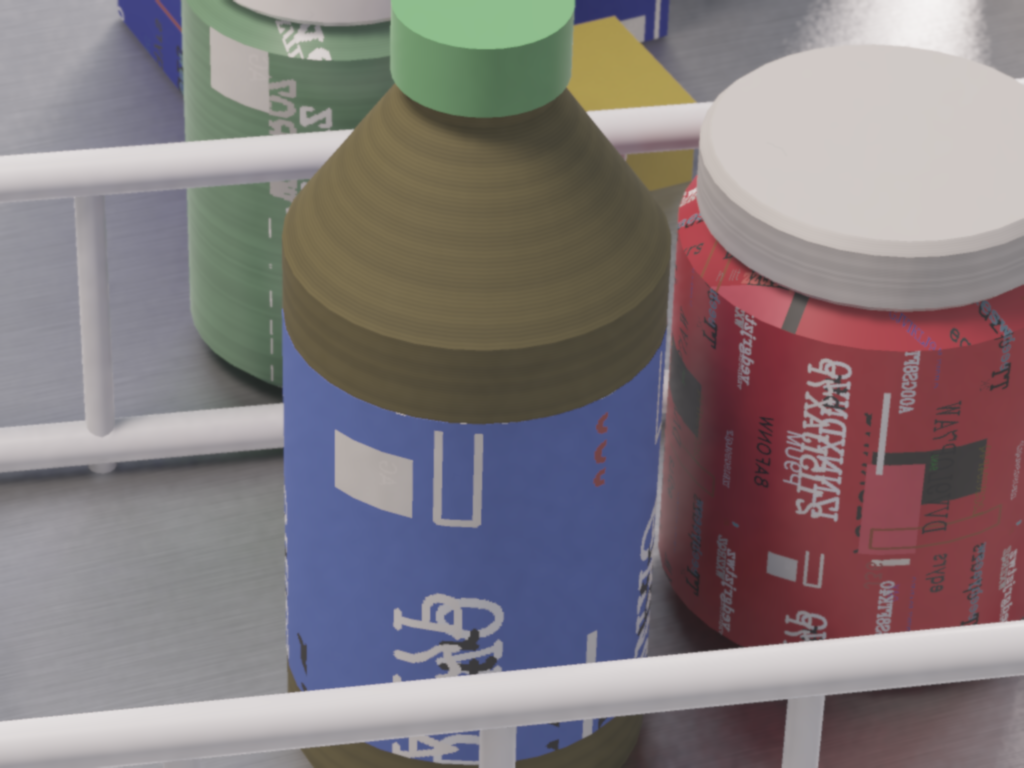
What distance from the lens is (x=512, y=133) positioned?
24.70 inches

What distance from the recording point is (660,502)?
2.521ft

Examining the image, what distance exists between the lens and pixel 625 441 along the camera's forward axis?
2.149ft

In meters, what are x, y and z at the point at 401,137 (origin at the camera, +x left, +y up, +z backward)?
(0.018, 0.041, -0.632)

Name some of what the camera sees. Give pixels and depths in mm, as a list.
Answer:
- bottle [472,386]: 633 mm

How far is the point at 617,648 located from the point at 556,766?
0.025m

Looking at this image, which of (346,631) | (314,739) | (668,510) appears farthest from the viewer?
(668,510)

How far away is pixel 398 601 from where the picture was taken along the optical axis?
26.11 inches

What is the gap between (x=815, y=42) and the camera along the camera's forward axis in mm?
911

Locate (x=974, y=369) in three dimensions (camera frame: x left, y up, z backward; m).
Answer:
(-0.082, 0.003, -0.680)

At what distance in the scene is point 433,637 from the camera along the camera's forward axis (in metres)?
0.666

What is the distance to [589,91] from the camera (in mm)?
852

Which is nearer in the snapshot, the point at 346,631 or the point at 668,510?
the point at 346,631

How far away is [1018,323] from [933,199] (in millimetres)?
27

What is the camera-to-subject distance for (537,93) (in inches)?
24.56

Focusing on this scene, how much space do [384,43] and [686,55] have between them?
17.7cm

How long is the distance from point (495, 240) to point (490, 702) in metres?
0.076

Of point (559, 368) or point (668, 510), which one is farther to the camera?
point (668, 510)
